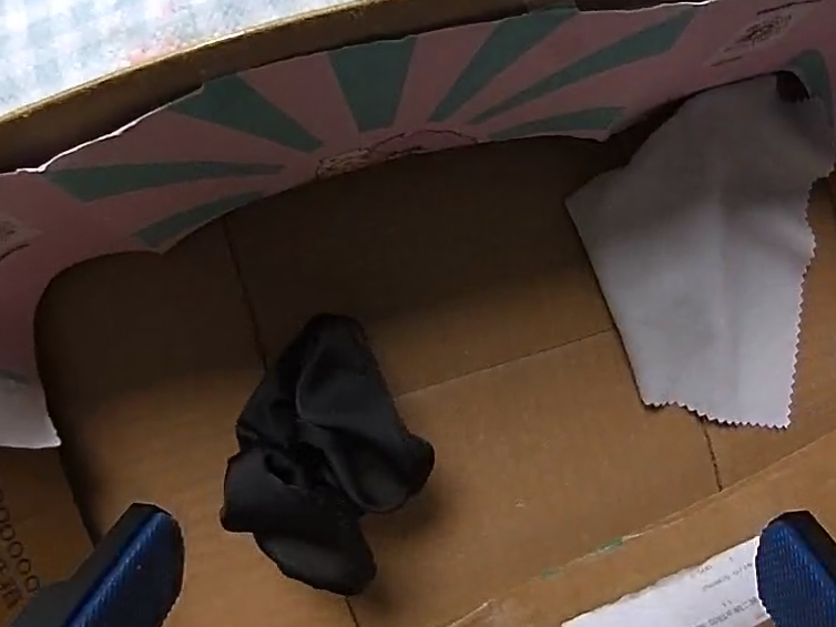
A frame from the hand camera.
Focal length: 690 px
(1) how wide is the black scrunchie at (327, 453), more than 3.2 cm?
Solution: yep
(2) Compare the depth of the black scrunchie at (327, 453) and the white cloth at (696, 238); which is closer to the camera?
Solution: The black scrunchie is nearer the lens.
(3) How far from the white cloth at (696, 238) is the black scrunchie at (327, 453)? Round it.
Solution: Around 12 cm, point to point.
